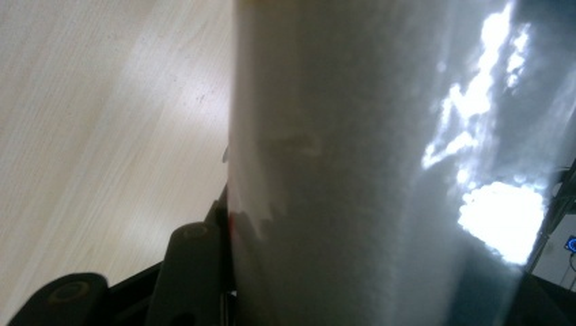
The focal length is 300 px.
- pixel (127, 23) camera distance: 20.1 cm.
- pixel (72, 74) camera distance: 17.9 cm.
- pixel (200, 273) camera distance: 6.2 cm.
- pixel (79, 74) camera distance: 18.3 cm.
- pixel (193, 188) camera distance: 36.8 cm.
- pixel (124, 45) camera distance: 20.7 cm.
